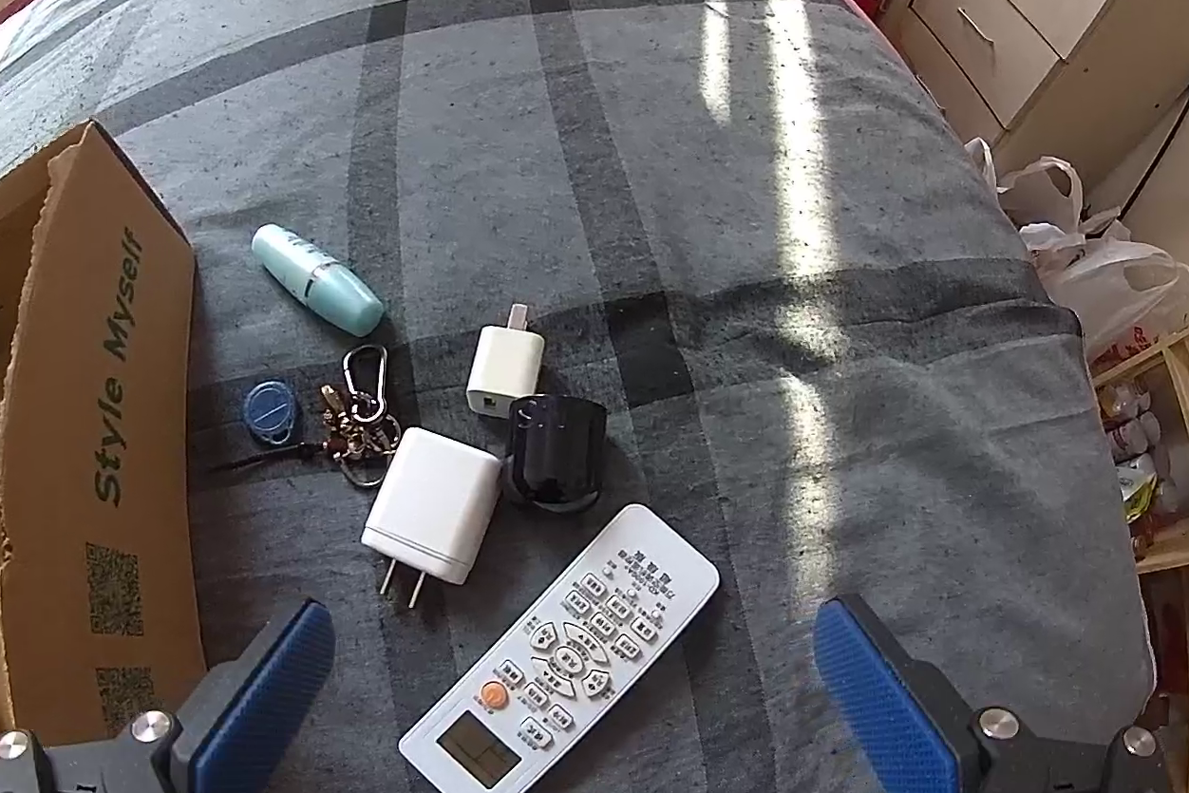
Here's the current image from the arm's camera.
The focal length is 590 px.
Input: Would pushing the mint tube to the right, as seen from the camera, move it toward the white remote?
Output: Yes
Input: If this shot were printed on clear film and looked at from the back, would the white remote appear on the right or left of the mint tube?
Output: Left
